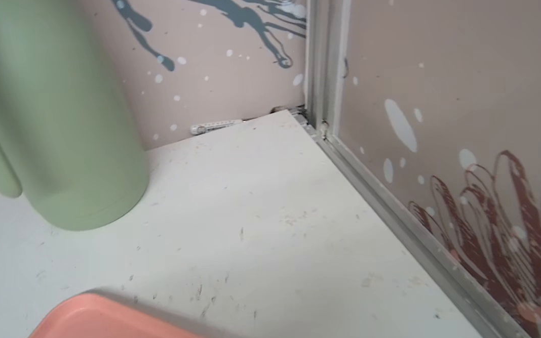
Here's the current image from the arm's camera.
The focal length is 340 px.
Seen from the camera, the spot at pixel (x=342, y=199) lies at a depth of 37.9 centimetres.
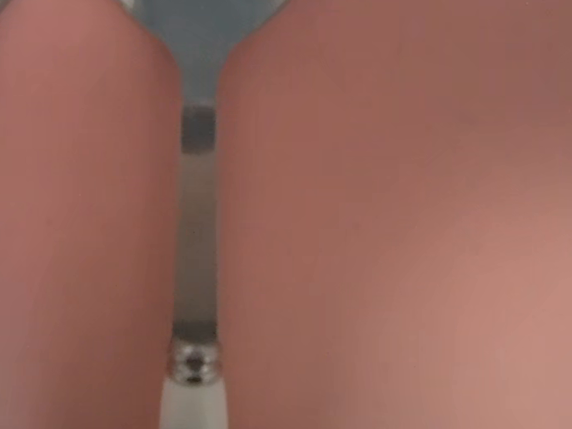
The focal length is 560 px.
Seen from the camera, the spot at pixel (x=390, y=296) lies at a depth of 10.0 centimetres.
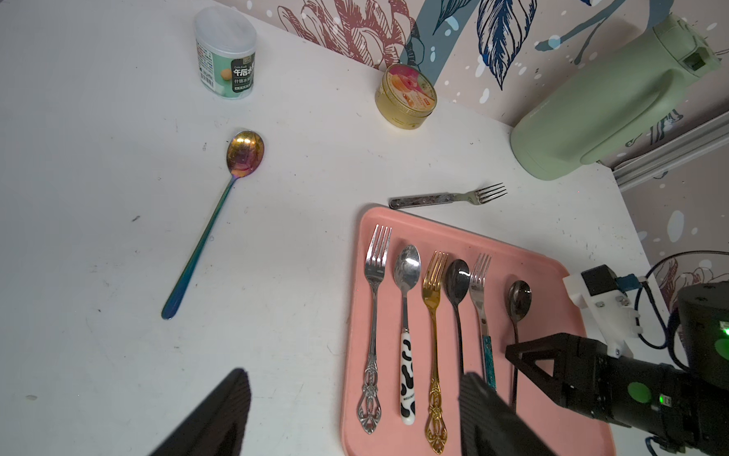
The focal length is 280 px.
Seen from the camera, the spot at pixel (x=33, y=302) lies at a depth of 22.0 centimetres.
